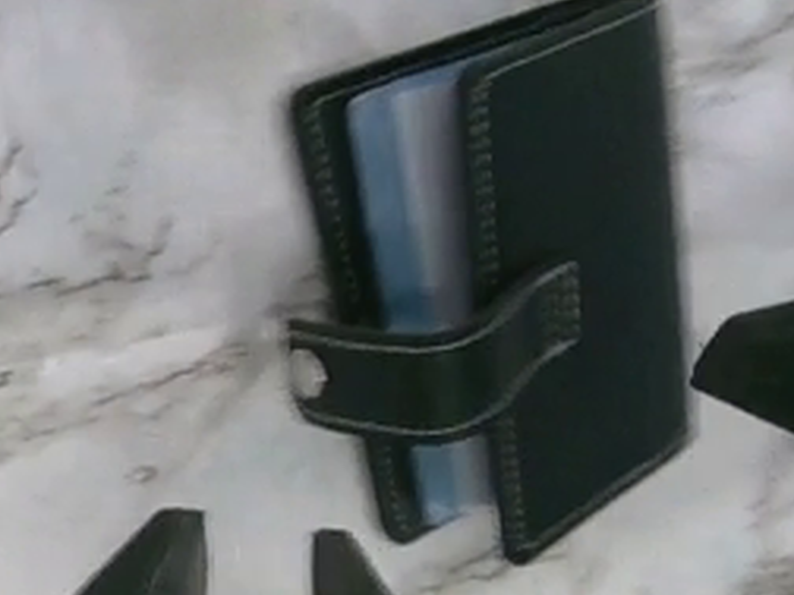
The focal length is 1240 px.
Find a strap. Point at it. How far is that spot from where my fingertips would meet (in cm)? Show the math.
Where the fingertips would meet: pixel (245, 558), depth ≈ 14.9 cm
Strap: pixel (426, 388), depth ≈ 21.8 cm
Forward = object depth - fingertip depth = 21.8 - 14.9 = 6.9 cm
Right of the fingertips ≈ 2.9 cm
Down from the fingertips ≈ -2.1 cm
Total distance = √(forward² + right² + down²) = √(6.9² + 2.9² + (-2.1)²) = 7.8 cm
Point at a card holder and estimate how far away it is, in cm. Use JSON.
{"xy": [559, 373], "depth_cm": 25.1}
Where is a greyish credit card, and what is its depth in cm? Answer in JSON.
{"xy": [404, 121], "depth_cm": 22.6}
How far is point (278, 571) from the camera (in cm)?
27.1
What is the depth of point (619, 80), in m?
0.25
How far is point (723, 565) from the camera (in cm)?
33.4
